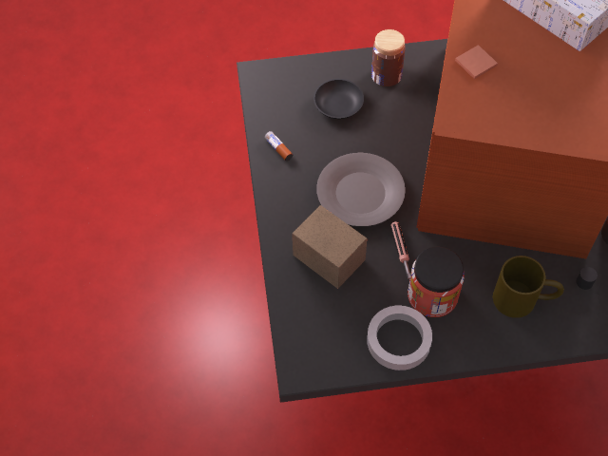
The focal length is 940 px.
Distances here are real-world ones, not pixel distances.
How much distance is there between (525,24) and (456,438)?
0.979 meters

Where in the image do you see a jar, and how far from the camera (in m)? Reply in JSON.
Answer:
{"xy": [388, 58], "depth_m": 1.745}

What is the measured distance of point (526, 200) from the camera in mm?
1505

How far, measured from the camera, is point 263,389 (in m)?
2.151

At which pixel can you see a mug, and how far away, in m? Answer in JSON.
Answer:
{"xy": [522, 280], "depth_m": 1.582}

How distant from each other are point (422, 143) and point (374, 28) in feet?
3.499

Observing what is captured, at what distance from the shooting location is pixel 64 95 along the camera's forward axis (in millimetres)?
2610

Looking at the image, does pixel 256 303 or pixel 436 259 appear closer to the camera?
pixel 436 259

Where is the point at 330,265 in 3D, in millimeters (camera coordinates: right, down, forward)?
(43, 62, 1545)

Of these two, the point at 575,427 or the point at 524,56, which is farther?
the point at 575,427

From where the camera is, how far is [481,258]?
63.70 inches

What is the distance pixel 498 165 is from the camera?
144.2 centimetres

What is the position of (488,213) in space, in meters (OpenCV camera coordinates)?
(0.308, -0.024, 1.557)

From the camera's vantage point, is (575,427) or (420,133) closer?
(420,133)

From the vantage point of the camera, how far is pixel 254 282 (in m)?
2.296

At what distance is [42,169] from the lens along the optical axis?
2480mm

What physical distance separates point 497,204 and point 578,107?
8.03 inches

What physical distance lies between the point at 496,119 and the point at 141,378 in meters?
1.127

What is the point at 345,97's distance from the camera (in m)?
1.802
